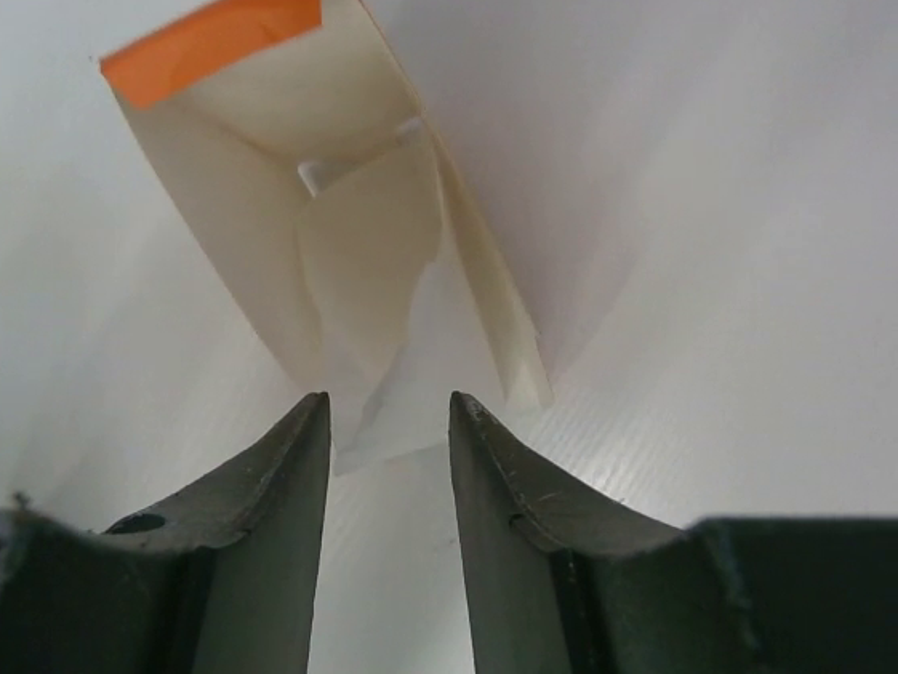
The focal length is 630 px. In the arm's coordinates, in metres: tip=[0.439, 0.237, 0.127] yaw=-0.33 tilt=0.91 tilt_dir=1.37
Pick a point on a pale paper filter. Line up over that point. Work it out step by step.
Pale paper filter: at (392, 356)
Where the gripper would land: (433, 381)
Error right in the picture ≈ -0.015 m
Error up in the picture ≈ 0.010 m
Picture right, in the arm's axes = (cos(yaw), sin(yaw)) = (cos(-0.33), sin(-0.33)) = (0.946, -0.324)
Picture up, in the arm's axes = (-sin(yaw), cos(yaw)) = (0.324, 0.946)
Move = error right × picture right + error up × picture up = -0.015 × (0.946, -0.324) + 0.010 × (0.324, 0.946) = (-0.011, 0.014) m
Goal = tip + move = (0.439, 0.237) + (-0.011, 0.014) = (0.428, 0.251) m
Length of the move = √((-0.011)² + 0.014²) = 0.018 m
Lined up already (within 0.02 m)? 0.018 < 0.02, so yes
